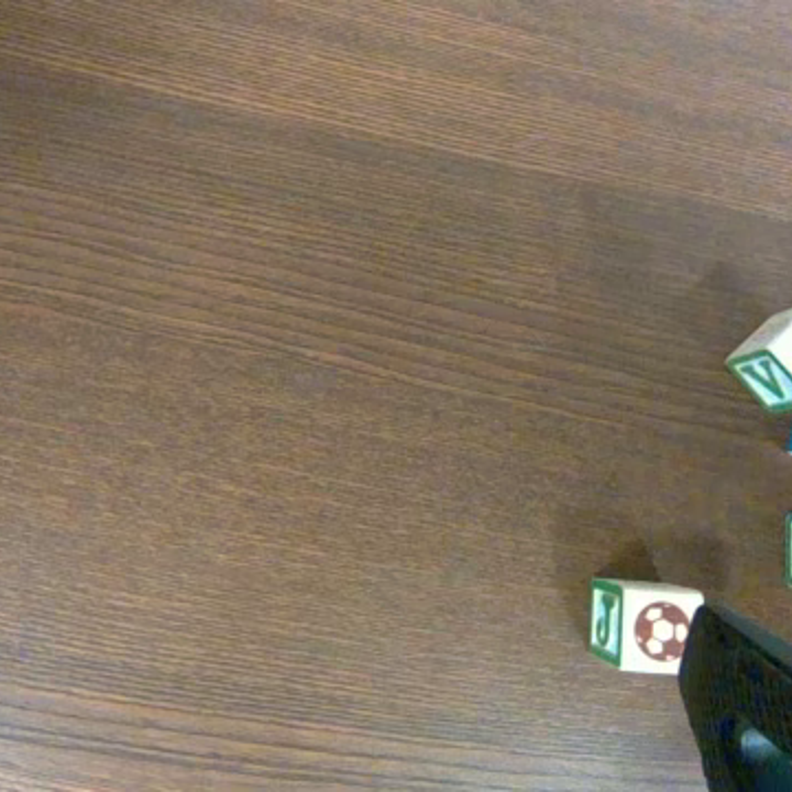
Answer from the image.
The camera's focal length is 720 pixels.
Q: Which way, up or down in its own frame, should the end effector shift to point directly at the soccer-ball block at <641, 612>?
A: down
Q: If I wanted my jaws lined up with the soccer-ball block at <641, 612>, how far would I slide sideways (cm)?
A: 11.1 centimeters to the right
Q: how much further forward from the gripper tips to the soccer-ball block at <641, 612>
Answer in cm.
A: 12.8 centimeters
